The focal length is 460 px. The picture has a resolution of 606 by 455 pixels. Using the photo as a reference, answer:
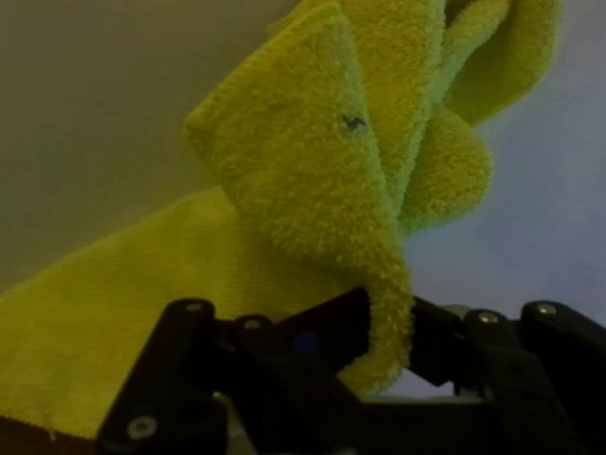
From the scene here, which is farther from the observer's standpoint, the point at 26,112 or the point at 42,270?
the point at 42,270

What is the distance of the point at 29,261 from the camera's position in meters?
0.216

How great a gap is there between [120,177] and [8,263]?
67mm

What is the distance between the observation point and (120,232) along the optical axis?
0.214 m

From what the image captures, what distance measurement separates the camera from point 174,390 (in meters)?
0.093

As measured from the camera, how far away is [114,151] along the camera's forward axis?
8.45 inches

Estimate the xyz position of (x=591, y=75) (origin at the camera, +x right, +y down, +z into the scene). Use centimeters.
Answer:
(18.4, -9.7, 30.8)

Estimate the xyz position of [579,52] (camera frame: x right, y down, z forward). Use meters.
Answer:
(0.170, -0.108, 0.298)

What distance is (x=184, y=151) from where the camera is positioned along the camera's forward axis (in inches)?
8.95

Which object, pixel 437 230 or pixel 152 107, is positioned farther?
pixel 437 230

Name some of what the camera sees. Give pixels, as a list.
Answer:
- towel [305, 170]

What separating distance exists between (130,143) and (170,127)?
0.020m

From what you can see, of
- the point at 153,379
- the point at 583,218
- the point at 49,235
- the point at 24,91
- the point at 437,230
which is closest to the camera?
the point at 153,379

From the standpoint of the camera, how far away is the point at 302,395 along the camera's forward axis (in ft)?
0.283

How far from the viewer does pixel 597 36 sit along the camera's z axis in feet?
0.982

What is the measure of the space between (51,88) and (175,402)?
0.544ft

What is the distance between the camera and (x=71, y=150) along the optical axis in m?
0.207

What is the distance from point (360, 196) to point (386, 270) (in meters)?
0.024
